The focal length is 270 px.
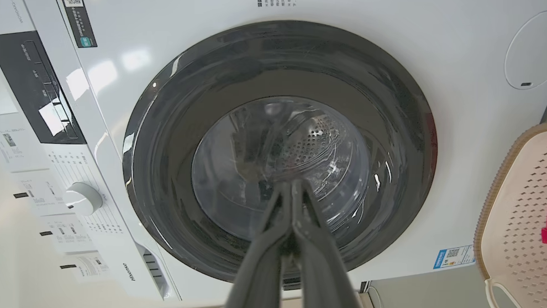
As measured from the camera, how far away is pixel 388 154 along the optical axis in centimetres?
41.4

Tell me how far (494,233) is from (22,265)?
3.190 feet

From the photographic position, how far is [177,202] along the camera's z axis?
442mm

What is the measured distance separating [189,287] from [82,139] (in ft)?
1.242

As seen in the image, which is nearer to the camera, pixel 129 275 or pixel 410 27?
pixel 410 27

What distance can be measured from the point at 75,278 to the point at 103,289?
7.0 centimetres

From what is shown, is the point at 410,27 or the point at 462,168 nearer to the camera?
the point at 410,27

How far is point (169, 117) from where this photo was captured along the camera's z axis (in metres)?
0.357

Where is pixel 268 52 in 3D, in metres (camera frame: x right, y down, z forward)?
(-0.006, -0.120, 0.318)

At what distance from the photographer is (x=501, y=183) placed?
0.385m

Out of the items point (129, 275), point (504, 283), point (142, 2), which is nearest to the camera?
point (142, 2)

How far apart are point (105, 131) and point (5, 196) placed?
30.1 centimetres

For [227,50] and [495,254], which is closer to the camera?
[227,50]

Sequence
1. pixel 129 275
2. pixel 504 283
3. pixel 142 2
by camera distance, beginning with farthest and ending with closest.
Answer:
pixel 129 275
pixel 504 283
pixel 142 2

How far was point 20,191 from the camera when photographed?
49.8cm

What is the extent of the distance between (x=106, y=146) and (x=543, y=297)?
695 mm

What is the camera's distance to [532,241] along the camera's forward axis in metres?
0.415

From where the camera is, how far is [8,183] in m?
0.491

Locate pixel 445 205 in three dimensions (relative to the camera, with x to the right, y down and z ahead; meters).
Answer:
(0.326, 0.100, 0.494)

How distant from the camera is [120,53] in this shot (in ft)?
1.111

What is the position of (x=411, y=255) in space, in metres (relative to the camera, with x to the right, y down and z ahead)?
(0.299, 0.220, 0.573)

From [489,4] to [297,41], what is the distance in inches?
9.79

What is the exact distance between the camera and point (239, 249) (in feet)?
1.686
